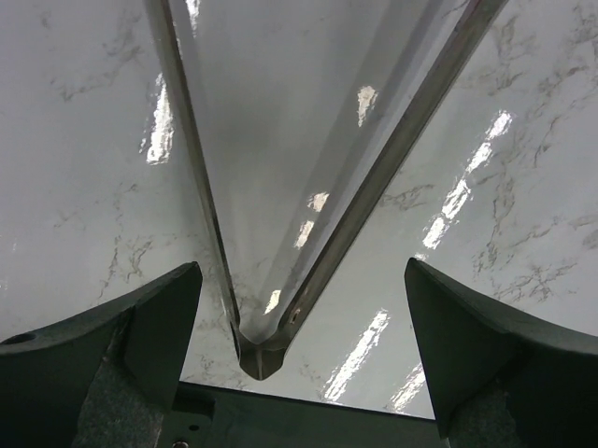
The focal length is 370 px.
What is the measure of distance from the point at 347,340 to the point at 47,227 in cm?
16.6

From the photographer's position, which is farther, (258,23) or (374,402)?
(374,402)

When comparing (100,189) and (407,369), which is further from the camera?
(407,369)

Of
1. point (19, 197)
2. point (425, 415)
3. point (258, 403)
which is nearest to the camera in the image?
point (19, 197)

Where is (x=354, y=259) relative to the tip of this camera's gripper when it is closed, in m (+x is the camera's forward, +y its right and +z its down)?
(0.040, 0.027, -0.001)

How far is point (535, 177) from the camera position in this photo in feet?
0.580

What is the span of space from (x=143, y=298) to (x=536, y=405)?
0.097m

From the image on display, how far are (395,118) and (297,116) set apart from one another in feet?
0.137

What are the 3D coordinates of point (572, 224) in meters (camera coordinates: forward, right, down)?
(0.193, 0.143, -0.001)

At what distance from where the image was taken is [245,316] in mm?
201

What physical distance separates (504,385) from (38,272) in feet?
0.639

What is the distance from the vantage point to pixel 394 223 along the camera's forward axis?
0.181 m

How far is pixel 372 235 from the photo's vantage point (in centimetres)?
18.3

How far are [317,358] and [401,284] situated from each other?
0.232ft

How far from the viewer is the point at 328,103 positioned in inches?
5.85

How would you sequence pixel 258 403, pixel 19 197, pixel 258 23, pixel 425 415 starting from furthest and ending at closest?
pixel 425 415 > pixel 258 403 > pixel 19 197 > pixel 258 23

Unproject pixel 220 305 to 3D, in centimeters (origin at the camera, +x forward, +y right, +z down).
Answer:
(19.5, -4.4, 4.3)

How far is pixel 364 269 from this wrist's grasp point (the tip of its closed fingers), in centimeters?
5.5

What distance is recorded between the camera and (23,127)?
14.1 cm

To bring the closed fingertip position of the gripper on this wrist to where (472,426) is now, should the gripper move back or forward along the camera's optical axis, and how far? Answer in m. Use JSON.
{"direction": "back", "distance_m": 0.058}

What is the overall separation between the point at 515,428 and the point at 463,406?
23 mm

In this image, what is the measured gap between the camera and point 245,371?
0.725ft

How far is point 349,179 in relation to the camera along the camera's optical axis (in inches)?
6.56

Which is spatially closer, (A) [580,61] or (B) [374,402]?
(A) [580,61]

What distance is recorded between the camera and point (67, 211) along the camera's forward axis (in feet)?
0.524

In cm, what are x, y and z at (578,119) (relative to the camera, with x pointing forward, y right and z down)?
(16.4, 12.4, -4.8)

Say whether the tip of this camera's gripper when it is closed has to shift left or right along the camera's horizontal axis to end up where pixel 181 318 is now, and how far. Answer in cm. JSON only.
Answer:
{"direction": "left", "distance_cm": 4.1}
